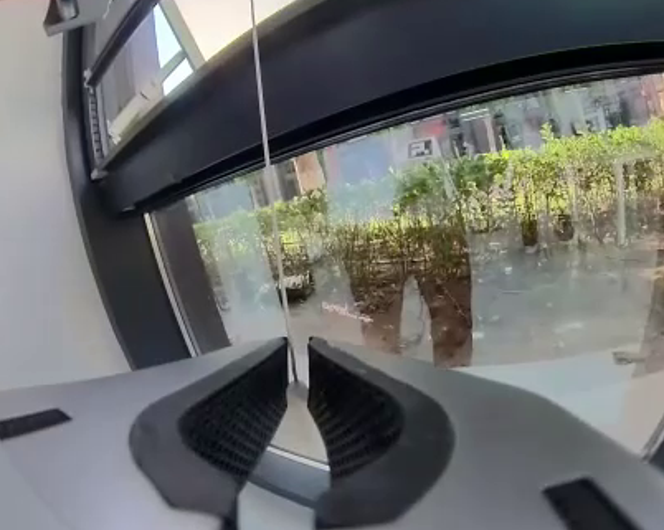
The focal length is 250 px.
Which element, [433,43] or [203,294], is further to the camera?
[203,294]

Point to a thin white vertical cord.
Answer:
(256, 88)

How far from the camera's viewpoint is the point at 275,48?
14.2 centimetres

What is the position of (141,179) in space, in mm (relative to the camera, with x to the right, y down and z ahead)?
(-256, -107, 265)

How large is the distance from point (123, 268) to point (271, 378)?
1.477ft

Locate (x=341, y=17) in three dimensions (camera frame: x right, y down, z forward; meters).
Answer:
(0.012, -0.164, 0.119)

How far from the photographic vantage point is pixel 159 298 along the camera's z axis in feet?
1.433

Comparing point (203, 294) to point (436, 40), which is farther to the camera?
point (203, 294)

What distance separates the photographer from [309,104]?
0.515ft

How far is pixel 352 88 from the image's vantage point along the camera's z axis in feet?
0.467

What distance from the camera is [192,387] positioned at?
68 mm

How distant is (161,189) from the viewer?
10.13 inches

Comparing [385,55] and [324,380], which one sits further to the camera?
[385,55]

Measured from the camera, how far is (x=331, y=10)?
0.378 feet

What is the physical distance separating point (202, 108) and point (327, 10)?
145 millimetres

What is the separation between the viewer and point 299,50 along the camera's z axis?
0.138 meters

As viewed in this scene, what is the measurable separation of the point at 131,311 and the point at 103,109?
380mm

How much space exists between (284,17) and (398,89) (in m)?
0.099
